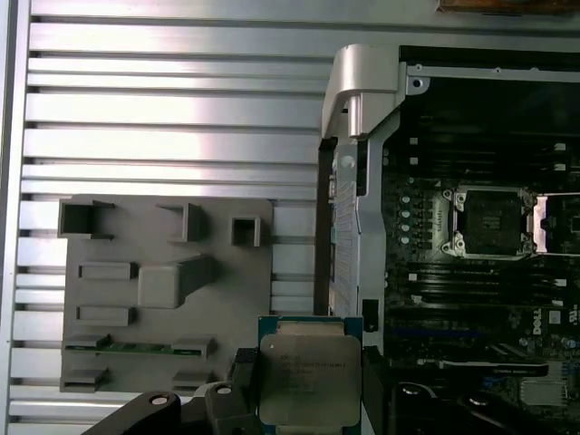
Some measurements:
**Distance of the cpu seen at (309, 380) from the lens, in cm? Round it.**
In camera coordinates, the cpu seen at (309, 380) has a depth of 15cm.

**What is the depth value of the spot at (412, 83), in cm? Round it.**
The depth of the spot at (412, 83) is 22cm.

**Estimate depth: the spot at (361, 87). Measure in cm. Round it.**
The camera is separated from the spot at (361, 87) by 22cm.

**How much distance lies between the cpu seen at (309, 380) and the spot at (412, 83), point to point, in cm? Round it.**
Measured point to point, the cpu seen at (309, 380) and the spot at (412, 83) are 18cm apart.

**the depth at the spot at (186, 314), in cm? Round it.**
The z-distance from the camera to the spot at (186, 314) is 38cm.

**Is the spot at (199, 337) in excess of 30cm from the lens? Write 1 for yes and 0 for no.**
1

